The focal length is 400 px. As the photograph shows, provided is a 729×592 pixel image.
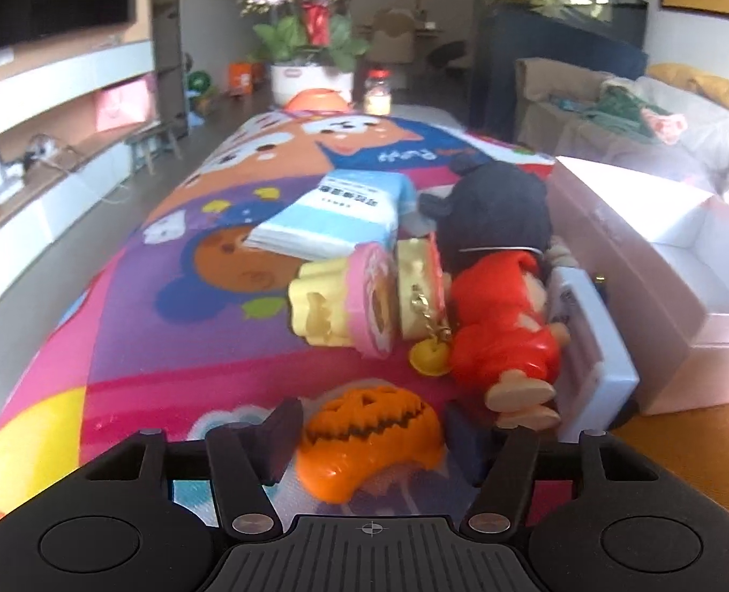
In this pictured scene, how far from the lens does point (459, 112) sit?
2782 millimetres

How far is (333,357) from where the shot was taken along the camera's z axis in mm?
196

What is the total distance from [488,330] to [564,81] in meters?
2.032

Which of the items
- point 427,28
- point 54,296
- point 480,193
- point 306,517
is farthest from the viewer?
point 427,28

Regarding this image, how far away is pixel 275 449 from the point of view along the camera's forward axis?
9.8cm

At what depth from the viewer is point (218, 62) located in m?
3.166

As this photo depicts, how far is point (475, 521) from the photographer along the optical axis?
0.197ft

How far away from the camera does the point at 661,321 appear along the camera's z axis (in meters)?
0.153

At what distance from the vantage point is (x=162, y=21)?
6.207ft

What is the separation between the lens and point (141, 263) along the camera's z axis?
248 millimetres

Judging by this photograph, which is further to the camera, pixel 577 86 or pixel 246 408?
pixel 577 86

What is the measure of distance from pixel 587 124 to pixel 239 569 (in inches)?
63.00

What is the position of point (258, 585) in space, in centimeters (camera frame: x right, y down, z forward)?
(-1.5, 4.0, 4.4)

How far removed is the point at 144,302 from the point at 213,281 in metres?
0.046

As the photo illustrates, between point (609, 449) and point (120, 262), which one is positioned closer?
point (609, 449)

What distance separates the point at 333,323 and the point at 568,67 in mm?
2108

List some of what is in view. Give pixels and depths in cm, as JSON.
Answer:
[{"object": "slick orange pumpkin", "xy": [369, 442], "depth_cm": 12.7}, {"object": "red doll", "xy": [503, 327], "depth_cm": 15.4}]

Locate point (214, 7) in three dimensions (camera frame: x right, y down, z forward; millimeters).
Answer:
(-1372, -2653, 2761)
